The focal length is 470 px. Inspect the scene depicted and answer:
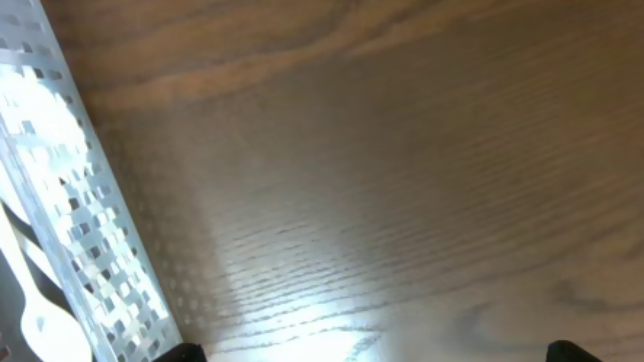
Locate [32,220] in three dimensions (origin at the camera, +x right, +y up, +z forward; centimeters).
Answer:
(-12.5, -1.7, 21.6)

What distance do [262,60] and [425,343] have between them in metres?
0.216

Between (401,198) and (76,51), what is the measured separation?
0.213 metres

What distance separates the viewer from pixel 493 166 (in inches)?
11.58

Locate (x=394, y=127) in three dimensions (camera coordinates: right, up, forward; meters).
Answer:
(0.046, 0.033, 0.293)

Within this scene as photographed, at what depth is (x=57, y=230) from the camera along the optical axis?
225mm

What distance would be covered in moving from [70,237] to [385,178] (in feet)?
0.574

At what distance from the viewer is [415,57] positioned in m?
0.285

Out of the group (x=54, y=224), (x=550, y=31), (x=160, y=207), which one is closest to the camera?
(x=54, y=224)

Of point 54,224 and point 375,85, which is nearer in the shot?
point 54,224

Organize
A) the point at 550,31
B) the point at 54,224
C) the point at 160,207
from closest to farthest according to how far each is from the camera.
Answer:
the point at 54,224 → the point at 550,31 → the point at 160,207

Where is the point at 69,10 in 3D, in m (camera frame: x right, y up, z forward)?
(-0.144, 0.097, 0.291)

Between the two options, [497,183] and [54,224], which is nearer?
[54,224]

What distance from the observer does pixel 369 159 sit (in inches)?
11.71

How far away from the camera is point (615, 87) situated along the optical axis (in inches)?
11.06

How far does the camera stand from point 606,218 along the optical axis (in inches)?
11.66

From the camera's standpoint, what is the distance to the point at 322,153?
29.8 centimetres

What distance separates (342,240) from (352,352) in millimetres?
82

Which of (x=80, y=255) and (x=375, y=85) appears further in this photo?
(x=375, y=85)

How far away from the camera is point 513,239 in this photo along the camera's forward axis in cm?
30.2

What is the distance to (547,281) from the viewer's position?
0.306 m

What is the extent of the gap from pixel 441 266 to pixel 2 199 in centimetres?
27.2

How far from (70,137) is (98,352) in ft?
0.387
